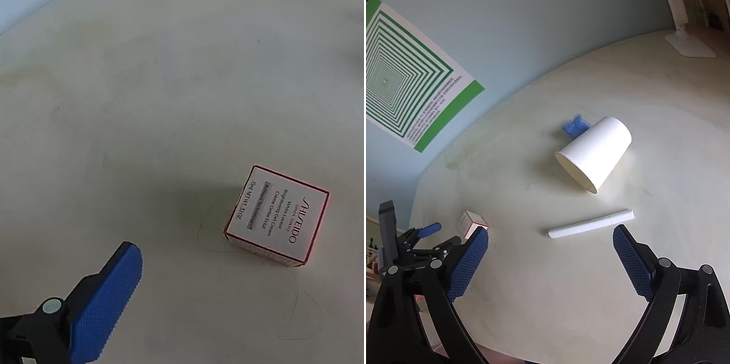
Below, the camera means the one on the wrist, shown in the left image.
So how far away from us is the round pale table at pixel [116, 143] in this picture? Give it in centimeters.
about 22.3 cm
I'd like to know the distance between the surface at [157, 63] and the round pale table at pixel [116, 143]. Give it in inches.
about 3.3 in
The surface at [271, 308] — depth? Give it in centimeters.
about 15.5 cm
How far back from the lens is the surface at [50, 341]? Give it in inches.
about 2.4 in
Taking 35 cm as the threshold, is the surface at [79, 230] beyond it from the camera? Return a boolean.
false
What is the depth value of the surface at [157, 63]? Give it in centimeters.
about 24.3 cm
